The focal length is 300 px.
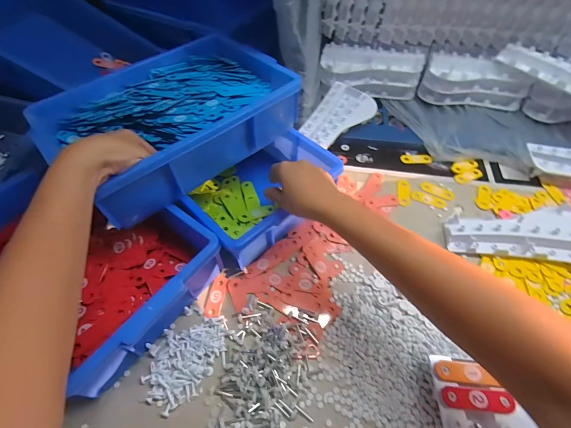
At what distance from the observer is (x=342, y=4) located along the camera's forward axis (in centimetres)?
65.8

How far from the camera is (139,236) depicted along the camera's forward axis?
482mm

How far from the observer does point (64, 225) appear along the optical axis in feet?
0.855

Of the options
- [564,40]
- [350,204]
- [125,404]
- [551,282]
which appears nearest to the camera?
[350,204]

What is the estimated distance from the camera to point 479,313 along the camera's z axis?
24.6 centimetres

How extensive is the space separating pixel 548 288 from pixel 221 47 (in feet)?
2.330

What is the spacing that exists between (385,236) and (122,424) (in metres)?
0.391

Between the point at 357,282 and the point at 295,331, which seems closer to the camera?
the point at 295,331

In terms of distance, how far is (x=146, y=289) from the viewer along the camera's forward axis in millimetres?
450

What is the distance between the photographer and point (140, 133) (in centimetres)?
48.1

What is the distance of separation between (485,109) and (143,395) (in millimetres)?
885

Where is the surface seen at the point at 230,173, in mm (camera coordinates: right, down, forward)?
(-115, -84, 620)

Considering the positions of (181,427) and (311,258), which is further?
(311,258)

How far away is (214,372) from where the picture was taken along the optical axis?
0.401m

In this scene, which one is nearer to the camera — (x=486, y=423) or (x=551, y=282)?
(x=486, y=423)

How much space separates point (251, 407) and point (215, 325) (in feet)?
0.388

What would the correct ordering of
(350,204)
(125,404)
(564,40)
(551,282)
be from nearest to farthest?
(350,204) < (125,404) < (551,282) < (564,40)

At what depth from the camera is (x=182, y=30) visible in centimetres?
68.7

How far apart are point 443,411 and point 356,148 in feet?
1.642

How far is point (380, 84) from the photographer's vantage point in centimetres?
70.7

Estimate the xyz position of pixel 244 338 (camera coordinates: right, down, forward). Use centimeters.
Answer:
(-5.8, 17.8, 42.3)

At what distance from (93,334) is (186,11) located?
0.642 metres

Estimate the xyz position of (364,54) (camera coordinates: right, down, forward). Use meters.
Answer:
(0.184, -0.372, 0.688)
